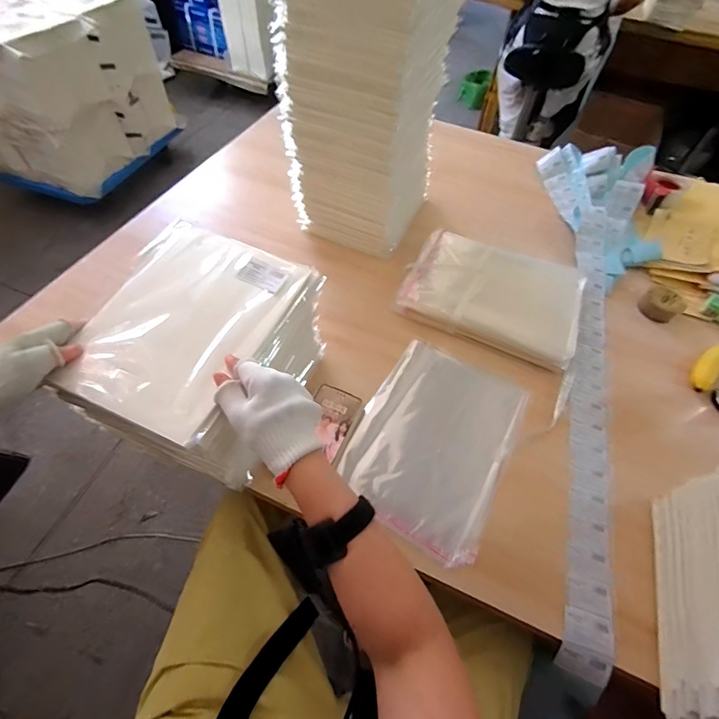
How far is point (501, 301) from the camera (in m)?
0.748
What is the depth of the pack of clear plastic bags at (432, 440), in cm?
62.2
